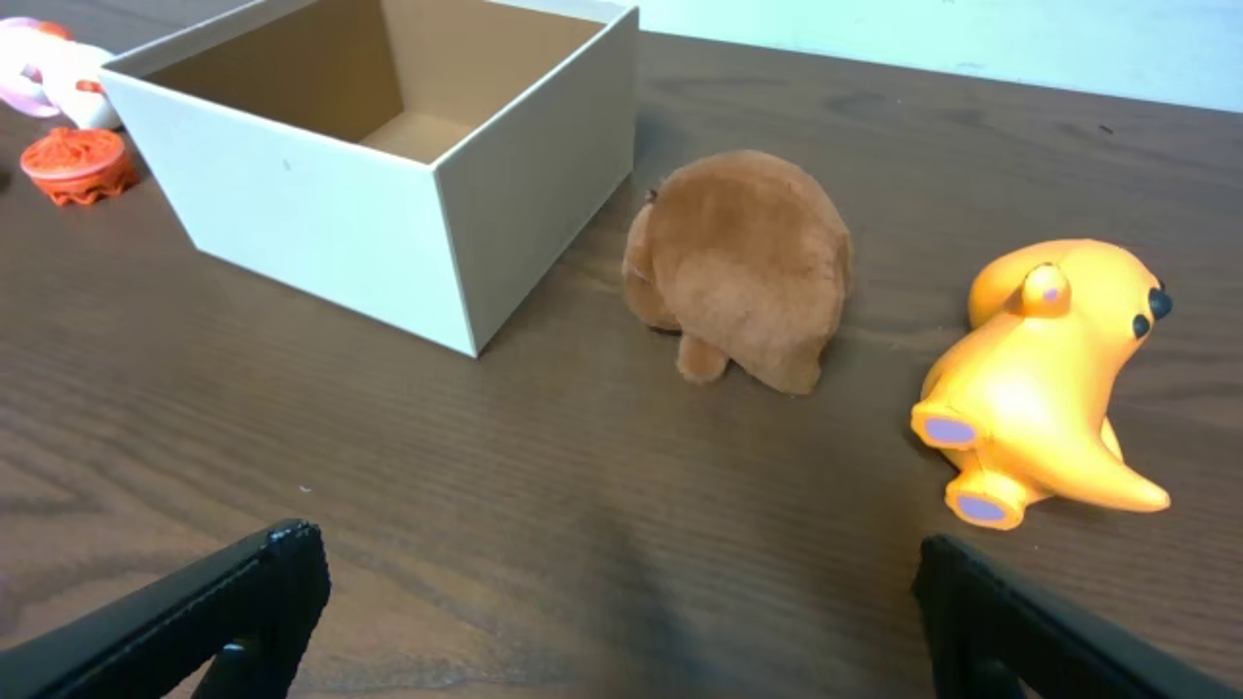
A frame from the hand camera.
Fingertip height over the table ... 12.9cm
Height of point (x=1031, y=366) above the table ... 6.3cm
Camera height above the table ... 22.3cm
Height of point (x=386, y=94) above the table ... 2.3cm
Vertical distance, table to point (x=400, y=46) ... 5.2cm
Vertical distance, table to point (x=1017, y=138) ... 0.0cm
